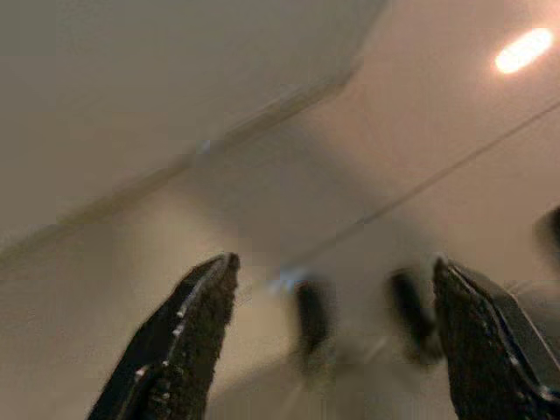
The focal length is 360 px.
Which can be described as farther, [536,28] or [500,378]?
[536,28]

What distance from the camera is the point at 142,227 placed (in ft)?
2.656

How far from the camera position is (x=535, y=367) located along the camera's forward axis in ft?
0.220

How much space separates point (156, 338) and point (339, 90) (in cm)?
83.2

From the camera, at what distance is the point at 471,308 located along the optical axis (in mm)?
87

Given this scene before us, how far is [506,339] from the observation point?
0.242 feet

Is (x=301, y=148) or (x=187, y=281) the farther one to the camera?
(x=301, y=148)

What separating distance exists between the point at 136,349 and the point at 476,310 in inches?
3.02

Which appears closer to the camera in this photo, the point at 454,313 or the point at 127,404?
the point at 127,404

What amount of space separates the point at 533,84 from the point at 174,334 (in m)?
1.072

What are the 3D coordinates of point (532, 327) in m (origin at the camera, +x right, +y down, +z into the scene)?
(0.052, 0.024, 0.075)

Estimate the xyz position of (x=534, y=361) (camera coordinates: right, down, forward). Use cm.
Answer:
(4.8, 2.9, 6.8)

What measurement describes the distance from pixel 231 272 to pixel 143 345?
0.040m

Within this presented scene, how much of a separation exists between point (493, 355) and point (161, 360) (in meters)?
0.068

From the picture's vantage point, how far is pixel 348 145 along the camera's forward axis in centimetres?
82.8

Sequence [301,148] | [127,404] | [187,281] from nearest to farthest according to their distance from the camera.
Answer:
1. [127,404]
2. [187,281]
3. [301,148]

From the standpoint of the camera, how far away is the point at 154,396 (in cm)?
6.6

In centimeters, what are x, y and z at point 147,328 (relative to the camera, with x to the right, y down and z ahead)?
(-2.9, 2.5, 7.7)

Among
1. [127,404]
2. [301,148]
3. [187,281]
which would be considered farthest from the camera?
[301,148]

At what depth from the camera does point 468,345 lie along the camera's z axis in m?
0.086

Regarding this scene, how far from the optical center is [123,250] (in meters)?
0.804

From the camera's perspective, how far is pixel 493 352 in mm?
76

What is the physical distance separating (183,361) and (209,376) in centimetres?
2.3
